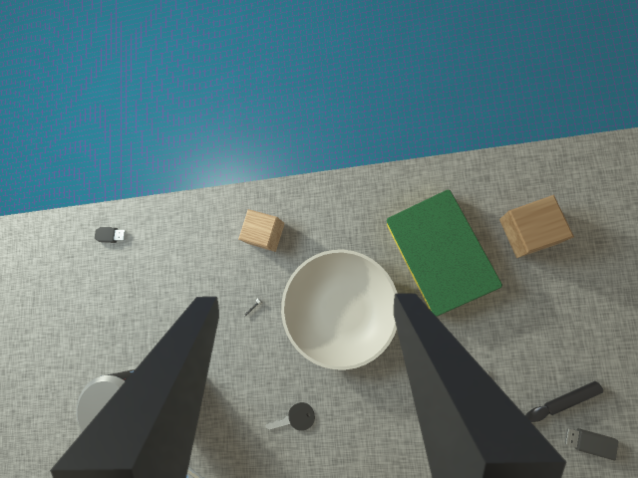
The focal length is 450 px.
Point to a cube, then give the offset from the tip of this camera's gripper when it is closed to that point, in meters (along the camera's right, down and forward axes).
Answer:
(261,230), offset (-0.054, -0.031, 0.297)

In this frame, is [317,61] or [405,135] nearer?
[405,135]

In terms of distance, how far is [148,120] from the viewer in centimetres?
125.4

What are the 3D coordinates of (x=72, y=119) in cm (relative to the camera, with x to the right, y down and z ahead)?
(-72.9, -35.5, 130.1)

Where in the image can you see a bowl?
(339, 310)

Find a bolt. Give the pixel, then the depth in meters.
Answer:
[258,302], 0.469 meters

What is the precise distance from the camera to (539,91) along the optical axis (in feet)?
3.54

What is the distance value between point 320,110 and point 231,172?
286 mm

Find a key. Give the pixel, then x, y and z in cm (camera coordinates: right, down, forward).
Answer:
(296, 417), at (-2.3, 17.9, 44.7)

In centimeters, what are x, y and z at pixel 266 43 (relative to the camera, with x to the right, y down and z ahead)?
(-14.5, -54.0, 122.9)

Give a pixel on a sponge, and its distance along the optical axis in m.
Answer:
[443,253], 0.429 m

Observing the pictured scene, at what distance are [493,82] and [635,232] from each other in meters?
0.79

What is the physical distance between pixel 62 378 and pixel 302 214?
33.2cm

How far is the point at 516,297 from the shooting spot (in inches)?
17.08

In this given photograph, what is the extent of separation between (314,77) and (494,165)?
32.82 inches

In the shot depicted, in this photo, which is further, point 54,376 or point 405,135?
point 405,135

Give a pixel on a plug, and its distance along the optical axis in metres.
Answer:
(592, 443), 0.394 metres

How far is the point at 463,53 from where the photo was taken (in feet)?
3.70

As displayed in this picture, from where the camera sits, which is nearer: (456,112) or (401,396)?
(401,396)

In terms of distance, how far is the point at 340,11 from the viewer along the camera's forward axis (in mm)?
1206

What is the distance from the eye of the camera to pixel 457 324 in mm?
439

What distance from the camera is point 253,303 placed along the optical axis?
0.48 metres

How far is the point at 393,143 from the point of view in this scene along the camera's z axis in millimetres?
1120
